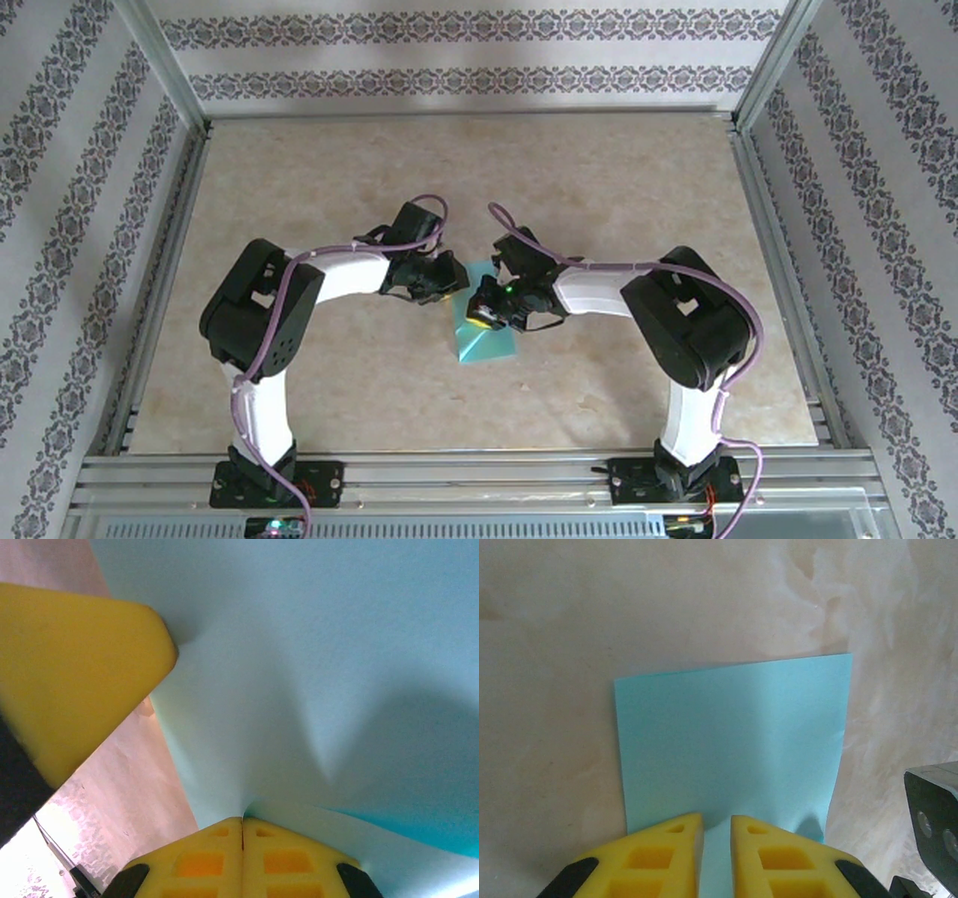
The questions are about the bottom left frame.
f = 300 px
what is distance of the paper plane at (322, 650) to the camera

55 millimeters

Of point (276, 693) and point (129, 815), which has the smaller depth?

Point (276, 693)

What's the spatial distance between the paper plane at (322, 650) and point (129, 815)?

156 millimeters

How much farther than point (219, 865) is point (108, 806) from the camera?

123 millimeters

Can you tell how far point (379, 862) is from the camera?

65 millimeters

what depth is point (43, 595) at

48 millimeters

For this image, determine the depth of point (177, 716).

96 millimeters

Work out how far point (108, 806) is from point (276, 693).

169 millimeters

